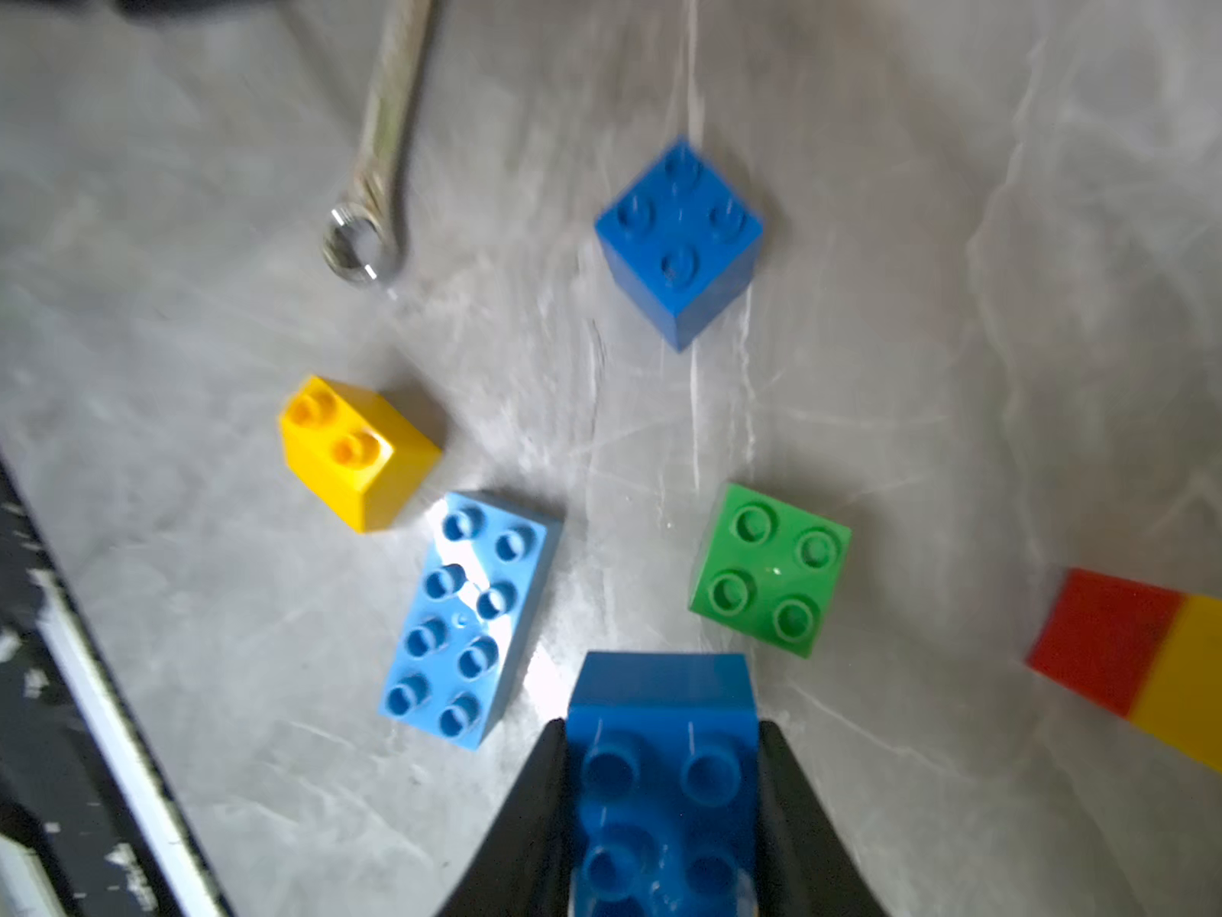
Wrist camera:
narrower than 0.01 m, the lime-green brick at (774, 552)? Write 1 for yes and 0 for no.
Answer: 0
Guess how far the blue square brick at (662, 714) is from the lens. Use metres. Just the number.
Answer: 0.084
